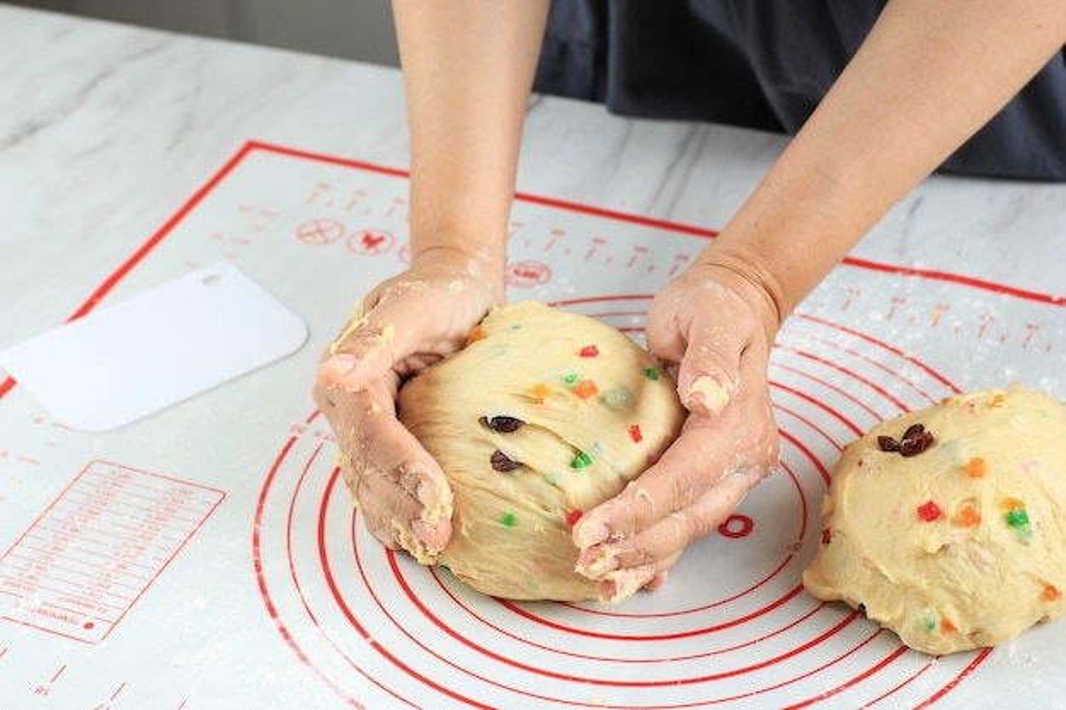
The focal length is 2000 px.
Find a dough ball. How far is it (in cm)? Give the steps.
Position in the image: (535, 441)
Opposite edges: (484, 591), (579, 315)
Size in the image = √((579 - 484)² + (591 - 315)²) = 292 px
Physical size ≈ 15.0 cm
Distance from the camera = focal length · physical size / size in the image = 2000 · 15.0 / 292 = 102.7 cm
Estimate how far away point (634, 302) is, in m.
1.259
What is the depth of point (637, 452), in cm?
101.7
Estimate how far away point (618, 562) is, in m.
0.980
